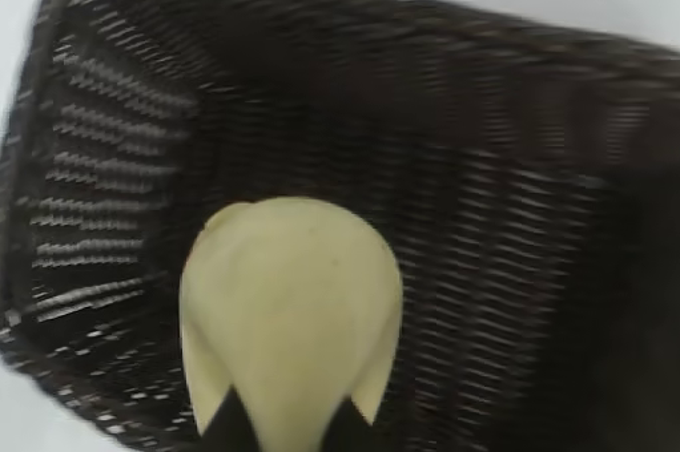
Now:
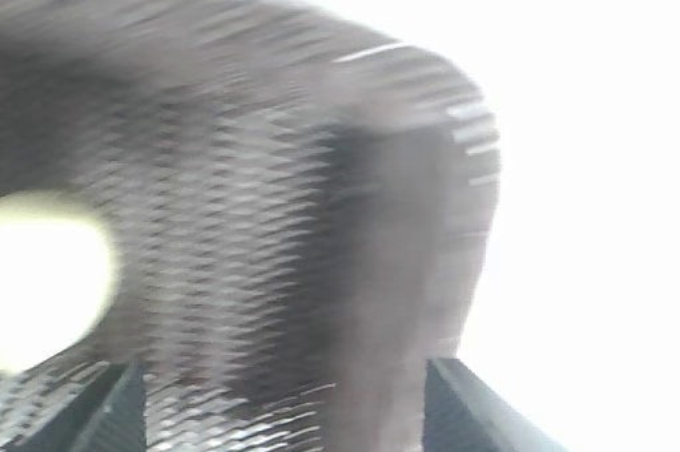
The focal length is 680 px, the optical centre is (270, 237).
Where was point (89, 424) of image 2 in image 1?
on the gripper
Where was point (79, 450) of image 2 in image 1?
on the gripper
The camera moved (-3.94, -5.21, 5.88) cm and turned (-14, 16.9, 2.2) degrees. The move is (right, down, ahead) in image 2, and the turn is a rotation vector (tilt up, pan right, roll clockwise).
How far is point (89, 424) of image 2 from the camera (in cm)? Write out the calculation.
Match in image 1: it moves with the camera, so can't triangulate
Depth: about 9.5 cm
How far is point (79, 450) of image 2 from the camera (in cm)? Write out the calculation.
Match in image 1: it moves with the camera, so can't triangulate
Depth: about 8.9 cm
